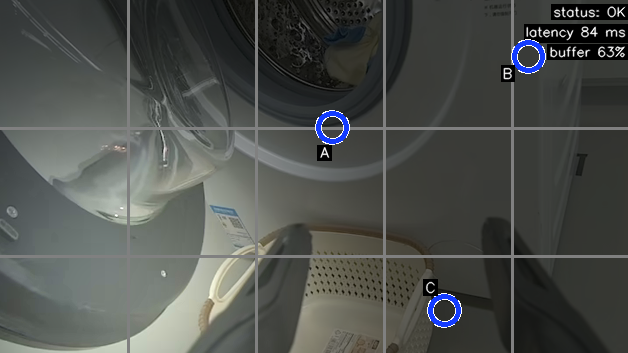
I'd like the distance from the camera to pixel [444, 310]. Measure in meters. Maybe 0.624 m.
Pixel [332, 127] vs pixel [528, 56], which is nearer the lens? Going with pixel [528, 56].
